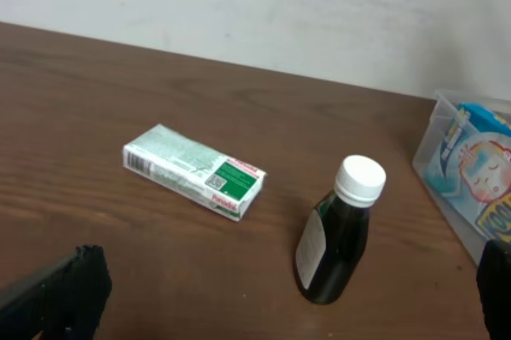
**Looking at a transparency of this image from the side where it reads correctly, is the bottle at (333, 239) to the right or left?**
right

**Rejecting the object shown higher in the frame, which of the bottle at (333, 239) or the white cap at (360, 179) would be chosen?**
the bottle

